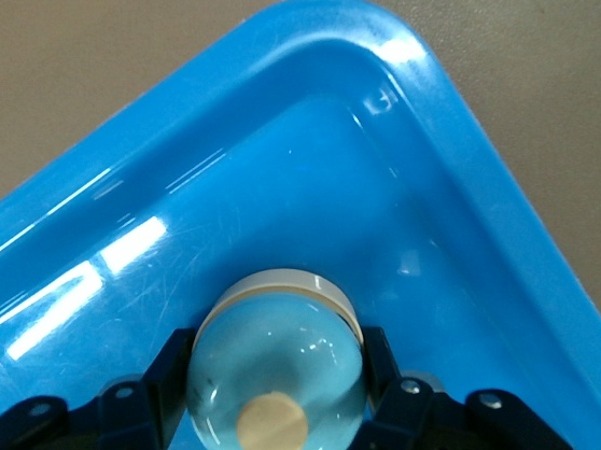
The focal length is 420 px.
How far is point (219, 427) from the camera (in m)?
0.121
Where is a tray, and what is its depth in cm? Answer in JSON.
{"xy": [518, 224], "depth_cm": 11.9}
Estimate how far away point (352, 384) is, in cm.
12.5
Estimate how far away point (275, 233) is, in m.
0.149
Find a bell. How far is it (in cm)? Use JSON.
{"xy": [278, 359], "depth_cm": 12.1}
